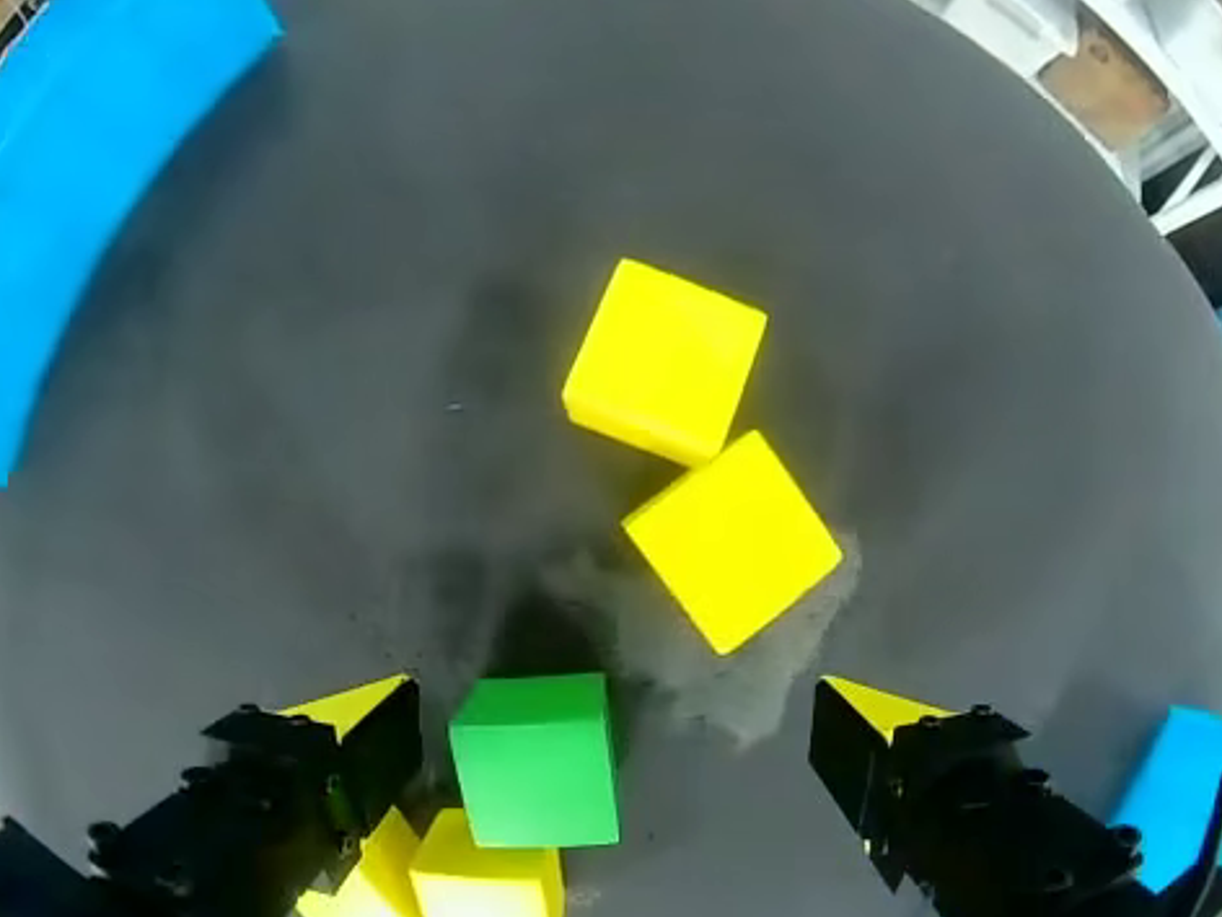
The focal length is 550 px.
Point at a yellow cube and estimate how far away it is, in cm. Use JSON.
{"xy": [666, 350], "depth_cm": 9.0}
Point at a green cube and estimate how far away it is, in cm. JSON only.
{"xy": [529, 734], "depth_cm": 8.6}
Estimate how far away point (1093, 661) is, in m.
0.122
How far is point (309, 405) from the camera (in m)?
0.116
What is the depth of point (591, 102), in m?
0.121
